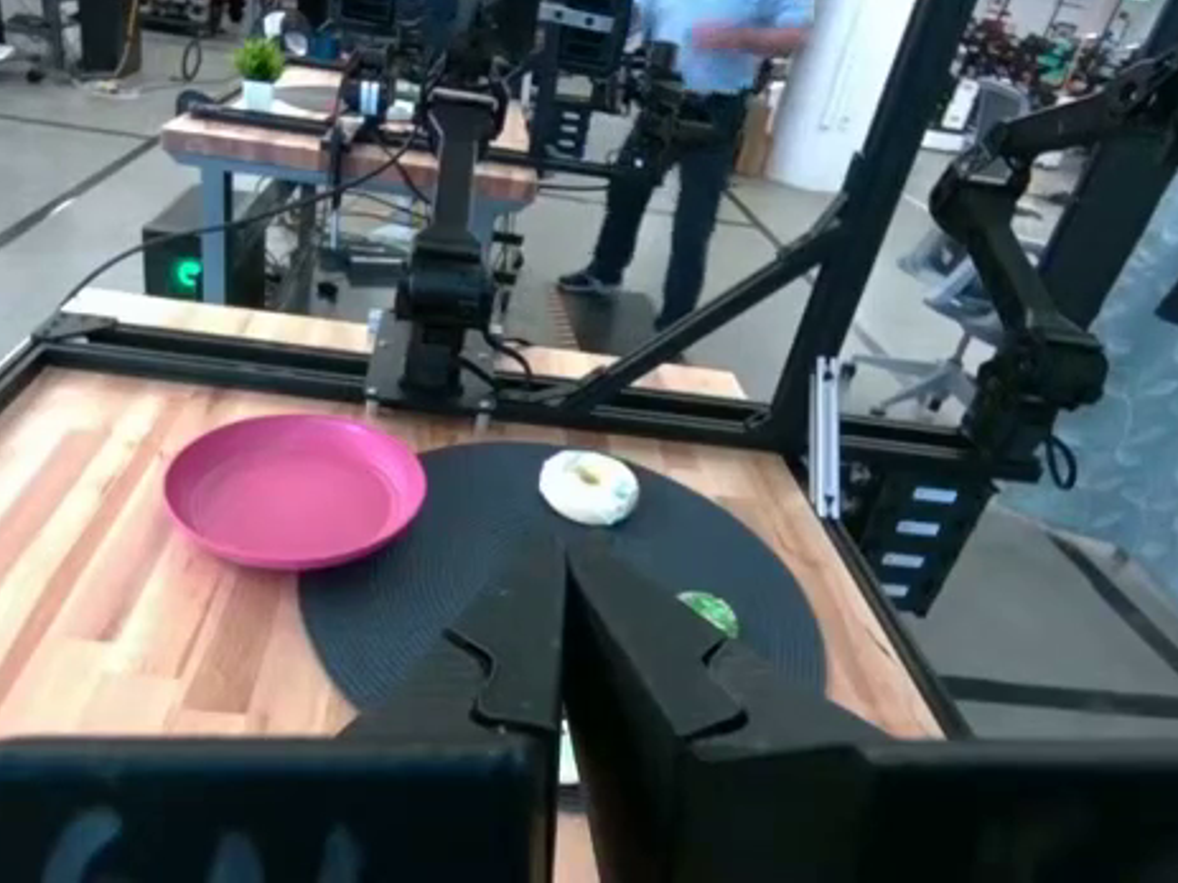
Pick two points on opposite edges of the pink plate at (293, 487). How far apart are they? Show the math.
True size ≈ 19.4 cm
Edges: (166, 492), (423, 492)
Size in pixels = 423 - 166 = 257 px
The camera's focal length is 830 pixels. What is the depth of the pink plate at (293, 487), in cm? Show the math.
Depth = focal length × true size / size in pixels = 830 × 19.4 / 257 = 62.7 cm
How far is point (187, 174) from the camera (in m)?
4.060
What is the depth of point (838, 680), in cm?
57.3
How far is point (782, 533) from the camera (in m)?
0.725
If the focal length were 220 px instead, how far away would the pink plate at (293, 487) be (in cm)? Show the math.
Depth = focal length × true size / size in pixels = 220 × 19.4 / 257 = 16.6 cm
